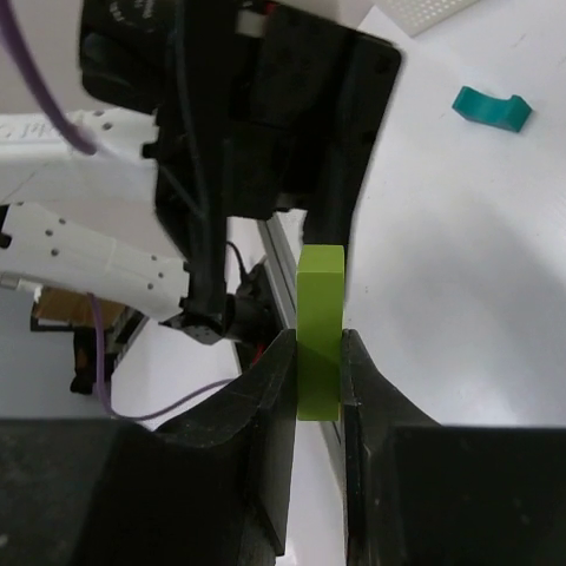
1. For my lab report, what is the width of the light green block near [321, 262]? (in inches)
0.5 inches
2. The light green block near [321, 262], length end to end? (in inches)
2.1 inches
